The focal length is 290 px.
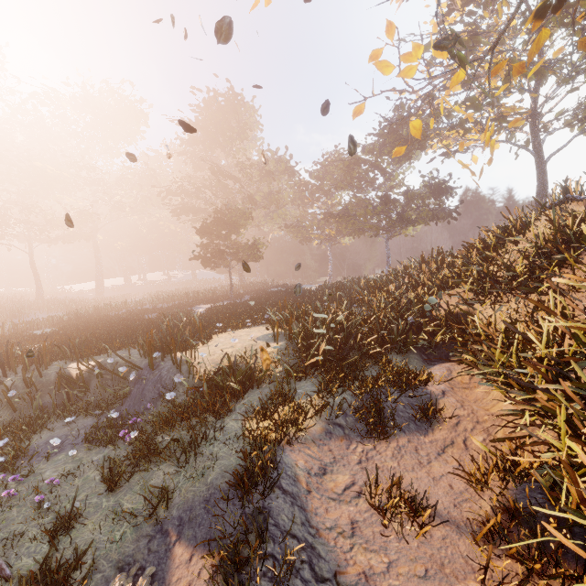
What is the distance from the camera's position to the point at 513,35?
94.0ft

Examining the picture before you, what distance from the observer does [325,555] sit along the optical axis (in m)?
3.93

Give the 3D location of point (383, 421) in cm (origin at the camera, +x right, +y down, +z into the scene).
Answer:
(192, 274, 624)

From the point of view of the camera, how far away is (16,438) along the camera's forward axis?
24.0 feet

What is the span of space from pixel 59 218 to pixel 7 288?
31970 mm

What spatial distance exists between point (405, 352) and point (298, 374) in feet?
12.9

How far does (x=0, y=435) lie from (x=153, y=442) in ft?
13.3

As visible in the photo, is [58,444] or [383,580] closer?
[383,580]

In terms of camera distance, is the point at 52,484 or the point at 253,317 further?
the point at 253,317

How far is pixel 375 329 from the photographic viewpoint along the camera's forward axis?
32.1 ft

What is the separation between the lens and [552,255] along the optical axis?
8.53 metres

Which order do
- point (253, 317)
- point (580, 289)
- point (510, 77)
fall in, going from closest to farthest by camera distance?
point (580, 289)
point (253, 317)
point (510, 77)

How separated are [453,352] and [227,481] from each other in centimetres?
773

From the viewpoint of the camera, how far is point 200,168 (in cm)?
4303

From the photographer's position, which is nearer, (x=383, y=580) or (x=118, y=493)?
(x=383, y=580)

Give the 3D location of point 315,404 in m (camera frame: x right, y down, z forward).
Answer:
(0.52, 2.57, 6.78)

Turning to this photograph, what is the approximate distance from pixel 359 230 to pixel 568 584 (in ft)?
126

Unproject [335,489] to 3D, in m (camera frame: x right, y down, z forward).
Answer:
(0.74, 3.42, 5.10)

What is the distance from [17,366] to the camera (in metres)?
11.2

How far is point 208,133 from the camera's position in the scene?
133ft

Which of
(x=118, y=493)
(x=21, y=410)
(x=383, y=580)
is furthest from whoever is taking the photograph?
(x=21, y=410)

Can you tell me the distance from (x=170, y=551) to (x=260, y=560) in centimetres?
149

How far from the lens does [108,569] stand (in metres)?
4.00
